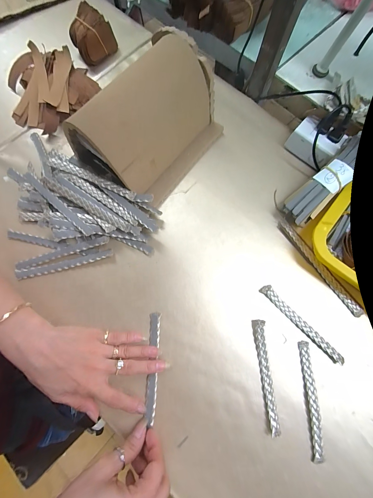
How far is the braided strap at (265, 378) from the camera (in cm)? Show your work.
Opposite edges: (257, 319), (274, 437)
True span ≈ 15.4 cm
Span in the image = √((274 − 257)² + (437 − 319)²) = 119 px
Focal length ≈ 220 px
Depth = focal length × true span ÷ span in the image = 220 × 15.4 ÷ 119 = 28.5 cm
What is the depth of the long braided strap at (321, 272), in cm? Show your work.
Opposite edges: (279, 220), (360, 316)
True span ≈ 18.7 cm
Span in the image = √((360 − 279)² + (316 − 220)²) = 126 px
Depth = focal length × true span ÷ span in the image = 220 × 18.7 ÷ 126 = 32.7 cm
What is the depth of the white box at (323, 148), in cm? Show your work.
Opposite edges: (295, 128), (334, 156)
True span ≈ 7.9 cm
Span in the image = √((334 − 295)² + (156 − 128)²) = 48 px
Depth = focal length × true span ÷ span in the image = 220 × 7.9 ÷ 48 = 36.2 cm
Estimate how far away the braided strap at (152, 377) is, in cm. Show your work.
Opposite edges: (156, 312), (148, 428)
True span ≈ 15.1 cm
Span in the image = √((156 − 148)² + (428 − 312)²) = 116 px
Depth = focal length × true span ÷ span in the image = 220 × 15.1 ÷ 116 = 28.6 cm
